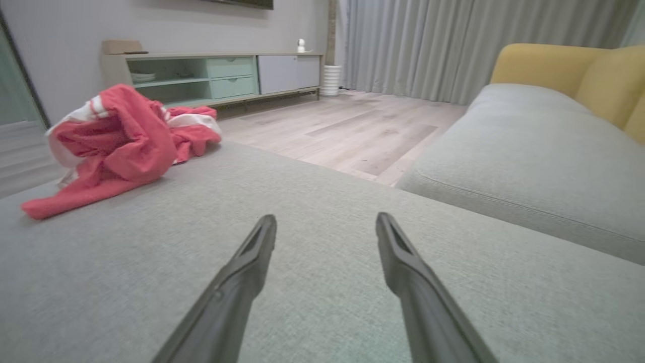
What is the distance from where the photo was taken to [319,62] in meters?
2.740

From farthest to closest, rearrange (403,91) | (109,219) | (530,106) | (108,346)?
1. (403,91)
2. (530,106)
3. (109,219)
4. (108,346)

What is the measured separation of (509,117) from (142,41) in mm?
2300

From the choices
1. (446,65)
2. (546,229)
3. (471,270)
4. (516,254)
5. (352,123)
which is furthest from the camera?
(446,65)

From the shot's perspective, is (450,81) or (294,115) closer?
(294,115)

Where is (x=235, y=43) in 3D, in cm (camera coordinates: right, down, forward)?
(-81.9, -147.5, 228.2)

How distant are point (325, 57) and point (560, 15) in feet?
7.967

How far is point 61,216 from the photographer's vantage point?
26.7cm

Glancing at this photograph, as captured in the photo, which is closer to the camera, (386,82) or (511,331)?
(511,331)

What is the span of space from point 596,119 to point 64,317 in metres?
1.483

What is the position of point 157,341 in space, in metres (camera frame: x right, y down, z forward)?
(-0.102, 0.086, 0.150)

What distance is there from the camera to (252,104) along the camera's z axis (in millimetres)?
2652

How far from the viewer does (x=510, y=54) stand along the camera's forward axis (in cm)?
203.7

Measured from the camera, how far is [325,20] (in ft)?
10.129

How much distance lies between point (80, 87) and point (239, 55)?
108.8 cm

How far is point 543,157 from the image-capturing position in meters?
0.480

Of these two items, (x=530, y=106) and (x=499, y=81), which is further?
(x=499, y=81)

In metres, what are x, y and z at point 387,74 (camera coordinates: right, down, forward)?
(0.899, -1.761, 3.424)

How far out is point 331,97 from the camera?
320.9 cm

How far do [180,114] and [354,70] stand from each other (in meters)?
3.759

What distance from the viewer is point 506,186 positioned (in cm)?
41.9

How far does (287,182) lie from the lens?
33.5cm

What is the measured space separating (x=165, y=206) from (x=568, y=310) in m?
0.377
